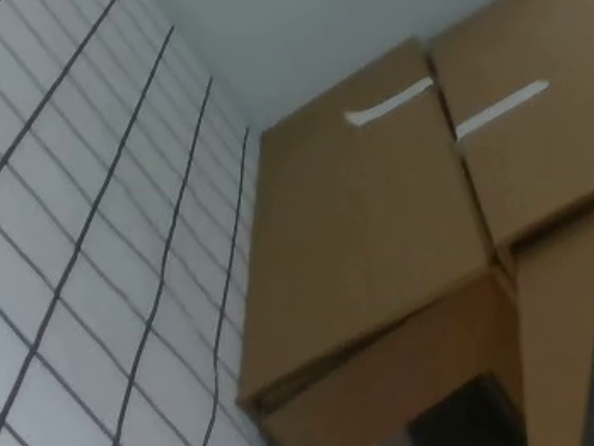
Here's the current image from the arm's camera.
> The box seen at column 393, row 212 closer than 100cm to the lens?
yes
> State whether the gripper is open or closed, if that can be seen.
It can't be determined, because no gripper fingers are clearly visible in the photo.
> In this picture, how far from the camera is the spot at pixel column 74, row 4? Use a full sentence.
From where the picture was taken, the spot at pixel column 74, row 4 is about 57.9cm away.
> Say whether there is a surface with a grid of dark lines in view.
Yes, a pale surface with a grid of dark lines is in view.
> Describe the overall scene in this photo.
The view is tilted and slightly blurry, showing large brown panels that look like cardboard boxes or cabinet fronts, two of them with a pale strip near the top. On the left is a white surface crossed by a grid of dark lines, and a plain greyish area fills the top. A dark, blurry shape sits near the bottom edge.
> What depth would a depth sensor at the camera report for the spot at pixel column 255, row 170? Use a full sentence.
The depth at the spot at pixel column 255, row 170 is 72.2cm.
